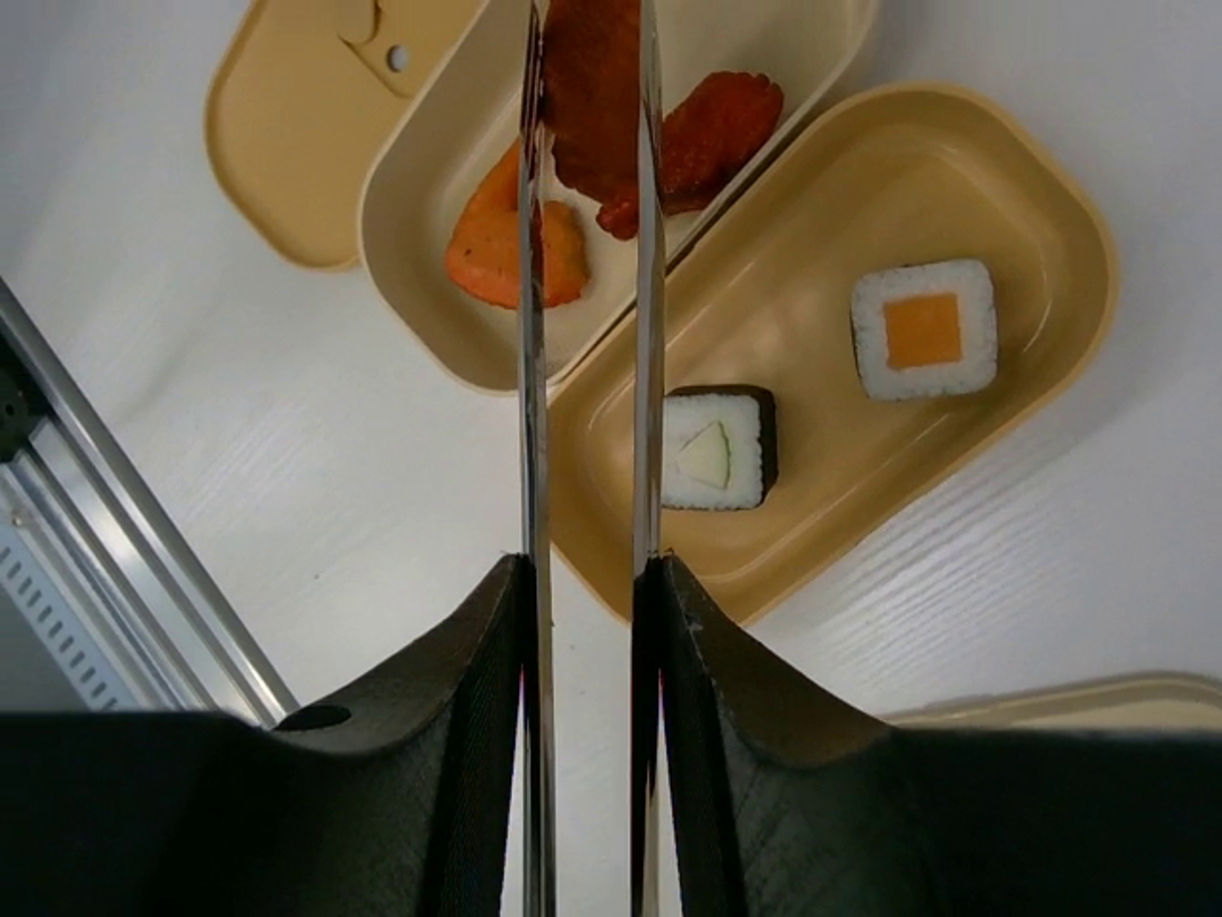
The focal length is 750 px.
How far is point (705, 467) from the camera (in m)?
0.256
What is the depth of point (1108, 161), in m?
0.222
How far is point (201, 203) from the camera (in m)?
0.337
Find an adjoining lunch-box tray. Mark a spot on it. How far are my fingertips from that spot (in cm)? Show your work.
Where the fingertips would meet: pixel (591, 566), depth ≈ 14.9 cm
Adjoining lunch-box tray: pixel (909, 172), depth ≈ 23.7 cm
Forward = object depth - fingertip depth = 23.7 - 14.9 = 8.8 cm
Right of the fingertips ≈ 9.9 cm
Down from the fingertips ≈ -11.3 cm
Total distance = √(forward² + right² + down²) = √(8.8² + 9.9² + (-11.3)²) = 17.4 cm
